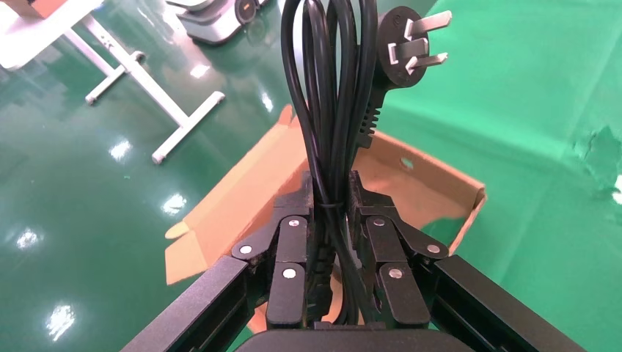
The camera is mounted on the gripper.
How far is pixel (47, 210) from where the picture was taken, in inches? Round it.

53 in

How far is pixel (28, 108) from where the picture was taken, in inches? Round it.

71 in

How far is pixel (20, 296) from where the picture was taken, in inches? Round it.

45 in

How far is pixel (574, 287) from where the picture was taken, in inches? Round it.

11 in

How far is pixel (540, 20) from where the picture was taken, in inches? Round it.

17 in

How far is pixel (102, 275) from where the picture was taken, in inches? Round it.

43 in

